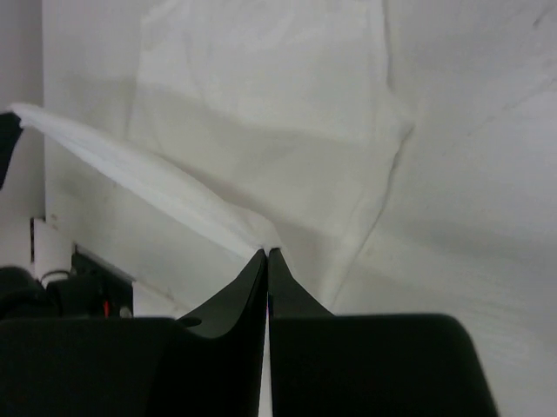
depth of the surface at (x=190, y=56): 337mm
the surface at (x=524, y=34) z-depth: 171mm
estimated depth of the surface at (x=83, y=239): 537mm
more distant of the surface at (x=259, y=286) / the surface at (x=331, y=182): The surface at (x=331, y=182)
the surface at (x=444, y=268) z-depth: 205mm
Distance (the surface at (x=83, y=239), the surface at (x=259, y=286)): 529mm
the surface at (x=538, y=317) camera depth: 177mm
